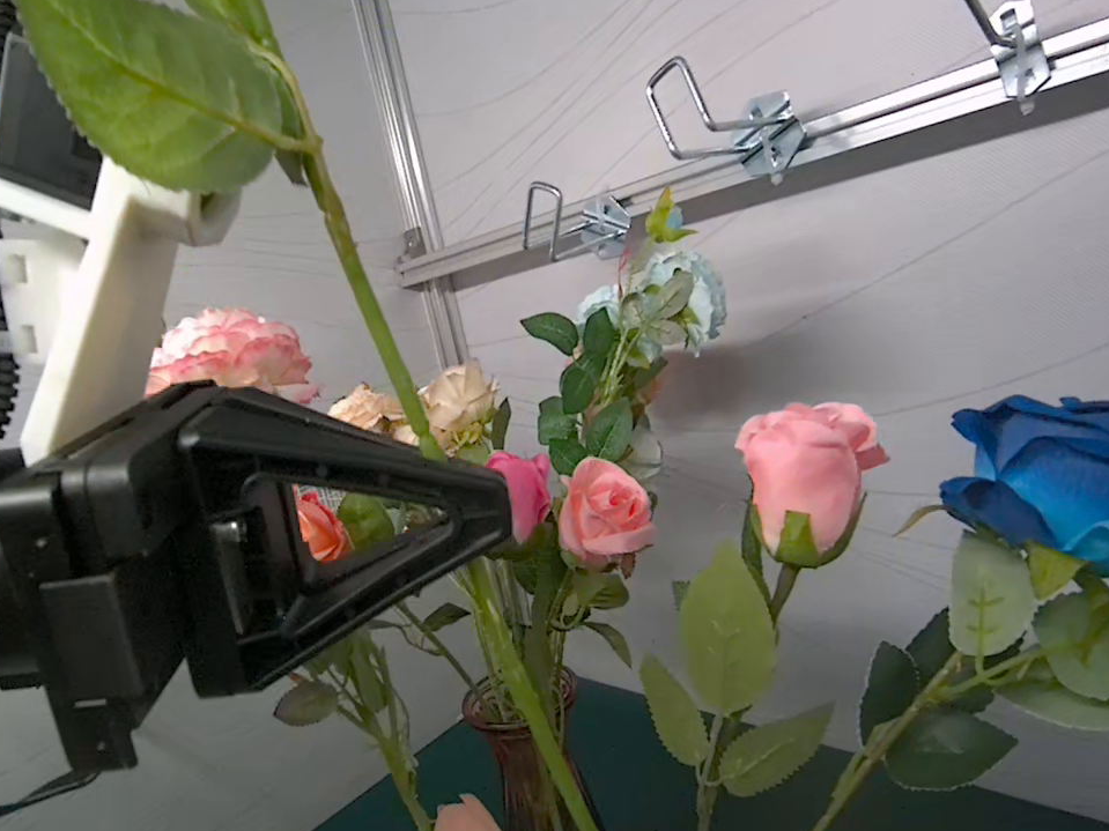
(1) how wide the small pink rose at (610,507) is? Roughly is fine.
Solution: 5 cm
